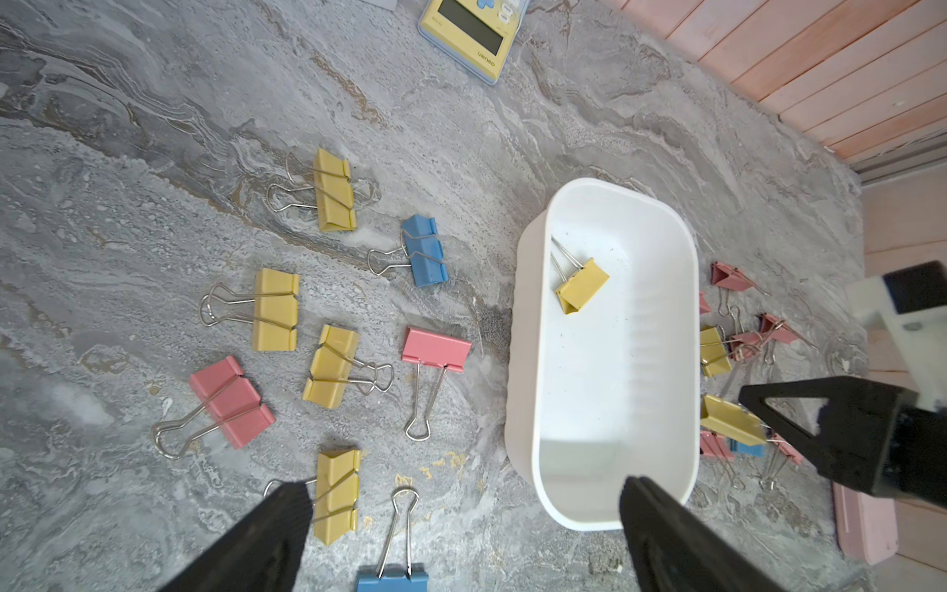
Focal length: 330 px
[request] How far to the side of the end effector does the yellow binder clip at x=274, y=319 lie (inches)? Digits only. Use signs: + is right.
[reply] -4.9
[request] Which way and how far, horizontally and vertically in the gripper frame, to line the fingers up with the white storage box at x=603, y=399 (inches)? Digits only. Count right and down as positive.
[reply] (+5.2, +5.3)
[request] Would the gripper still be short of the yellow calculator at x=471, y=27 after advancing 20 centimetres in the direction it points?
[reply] Yep.
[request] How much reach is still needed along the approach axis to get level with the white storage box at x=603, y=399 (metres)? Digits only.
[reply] 0.183
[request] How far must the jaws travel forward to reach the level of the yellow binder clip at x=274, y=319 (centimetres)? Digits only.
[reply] 12.7
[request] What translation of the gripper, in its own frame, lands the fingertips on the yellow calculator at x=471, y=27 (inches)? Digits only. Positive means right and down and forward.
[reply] (+0.2, -6.2, +11.7)
